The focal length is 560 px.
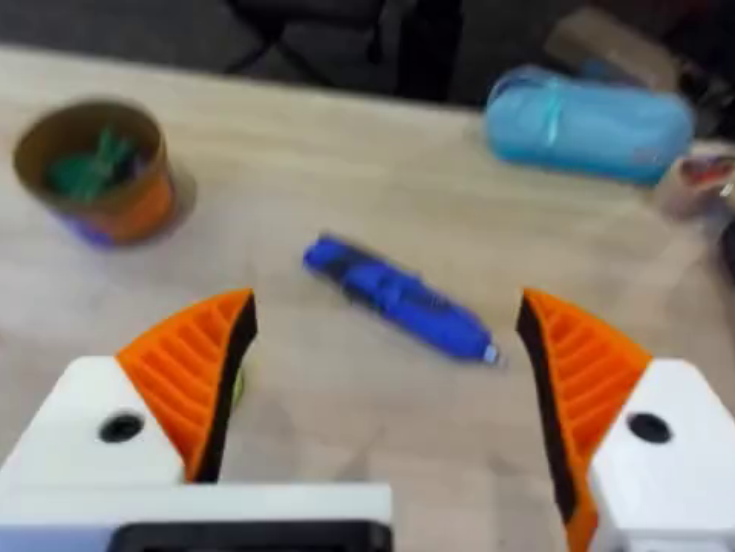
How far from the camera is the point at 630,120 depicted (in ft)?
1.732

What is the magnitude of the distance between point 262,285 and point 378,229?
0.410 ft

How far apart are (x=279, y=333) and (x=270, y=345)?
0.012 metres

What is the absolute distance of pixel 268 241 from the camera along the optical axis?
1.472 feet

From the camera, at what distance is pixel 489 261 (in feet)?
1.821

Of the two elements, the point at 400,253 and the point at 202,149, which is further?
the point at 400,253

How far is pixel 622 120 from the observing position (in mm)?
529

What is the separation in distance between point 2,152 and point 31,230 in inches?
1.96

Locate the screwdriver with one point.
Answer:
[395,299]

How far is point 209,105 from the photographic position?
1.359 ft

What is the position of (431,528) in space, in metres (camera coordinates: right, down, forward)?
(0.054, 0.216, 0.482)

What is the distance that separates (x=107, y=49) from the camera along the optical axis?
164.5 centimetres

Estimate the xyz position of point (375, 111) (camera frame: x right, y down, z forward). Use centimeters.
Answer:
(0.8, -14.9, 50.3)

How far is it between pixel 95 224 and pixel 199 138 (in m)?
0.105

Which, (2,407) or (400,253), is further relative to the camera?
(400,253)

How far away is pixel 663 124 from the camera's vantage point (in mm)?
526

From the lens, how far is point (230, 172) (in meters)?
0.427
